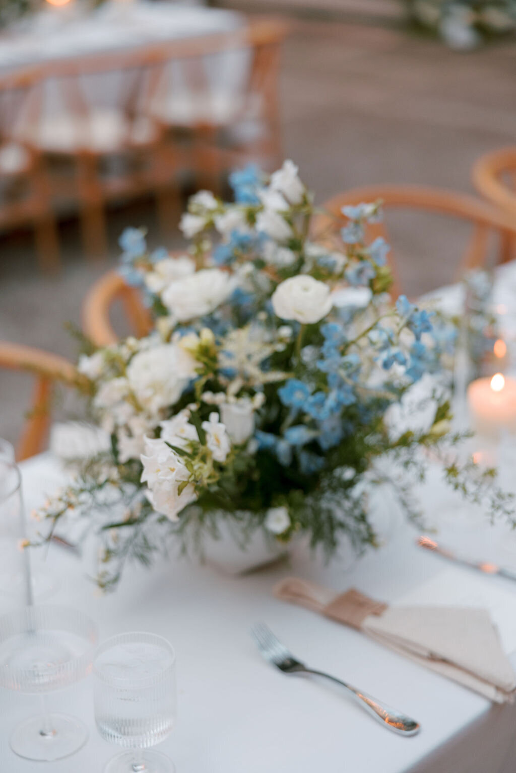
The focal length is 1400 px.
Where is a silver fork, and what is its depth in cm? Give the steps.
Position in the image: (297, 666)
Endpoints: (251, 632), (417, 731)
Size in the image = √((417 - 251)² + (731 - 632)²) = 193 px
Real size ≈ 18.0 cm
Depth = focal length · real size / size in the image = 1400 · 18.0 / 193 = 130.6 cm
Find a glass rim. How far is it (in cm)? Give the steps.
Position in the image: (133, 679)
Endpoints: (92, 667), (175, 651)
Size in the image = √((175 - 92)² + (667 - 651)²) = 85 px
Real size ≈ 6.8 cm
Depth = focal length · real size / size in the image = 1400 · 6.8 / 85 = 112.0 cm
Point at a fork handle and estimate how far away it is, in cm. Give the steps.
Position in the image: (375, 708)
Endpoints: (304, 668), (415, 732)
Size in the image = √((415 - 304)² + (732 - 668)²) = 128 px
Real size ≈ 11.4 cm
Depth = focal length · real size / size in the image = 1400 · 11.4 / 128 = 124.7 cm
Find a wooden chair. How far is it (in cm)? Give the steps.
Position in the image: (218, 103)
Endpoints: (209, 186), (235, 30)
Size in the image = √((235 - 209)² + (186 - 30)²) = 158 px
Real size ≈ 52.2 cm
Depth = focal length · real size / size in the image = 1400 · 52.2 / 158 = 462.5 cm
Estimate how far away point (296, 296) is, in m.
1.292
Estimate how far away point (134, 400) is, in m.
1.357
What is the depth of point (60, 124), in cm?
428.0
